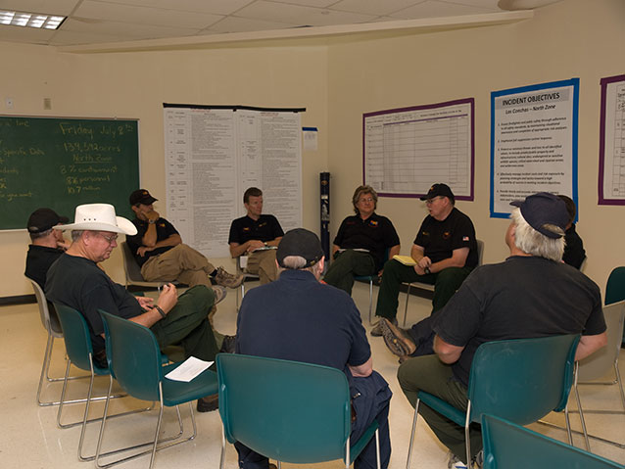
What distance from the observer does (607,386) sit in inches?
145

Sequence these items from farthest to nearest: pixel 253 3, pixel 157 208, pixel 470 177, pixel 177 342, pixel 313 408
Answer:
1. pixel 157 208
2. pixel 470 177
3. pixel 253 3
4. pixel 177 342
5. pixel 313 408

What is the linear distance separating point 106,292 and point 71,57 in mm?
4468

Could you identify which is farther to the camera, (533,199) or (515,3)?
(515,3)

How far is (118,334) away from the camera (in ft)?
8.20

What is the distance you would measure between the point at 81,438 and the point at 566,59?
4473mm

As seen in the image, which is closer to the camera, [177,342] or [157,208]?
[177,342]

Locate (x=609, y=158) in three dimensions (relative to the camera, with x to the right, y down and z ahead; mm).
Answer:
(2304, -592, 4391)

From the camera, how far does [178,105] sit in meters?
6.73

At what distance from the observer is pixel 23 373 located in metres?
4.05

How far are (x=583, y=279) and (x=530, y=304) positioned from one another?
10.5 inches

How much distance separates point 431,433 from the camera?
3.05 meters

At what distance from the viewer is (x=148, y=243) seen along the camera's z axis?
5.31 meters

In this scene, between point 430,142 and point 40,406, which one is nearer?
point 40,406

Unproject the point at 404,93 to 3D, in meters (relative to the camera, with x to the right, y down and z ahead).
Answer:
(1.03, -1.58, 6.35)

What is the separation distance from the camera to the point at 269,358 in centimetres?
179

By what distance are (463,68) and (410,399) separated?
13.1 ft

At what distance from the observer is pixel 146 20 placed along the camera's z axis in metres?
5.04

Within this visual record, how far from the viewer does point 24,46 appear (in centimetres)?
596

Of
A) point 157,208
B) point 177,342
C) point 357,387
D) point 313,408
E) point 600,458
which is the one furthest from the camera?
point 157,208

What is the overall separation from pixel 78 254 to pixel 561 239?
2.26 metres

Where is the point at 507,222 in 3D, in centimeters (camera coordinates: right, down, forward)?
(182, -11, 529)

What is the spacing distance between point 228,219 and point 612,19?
4576mm
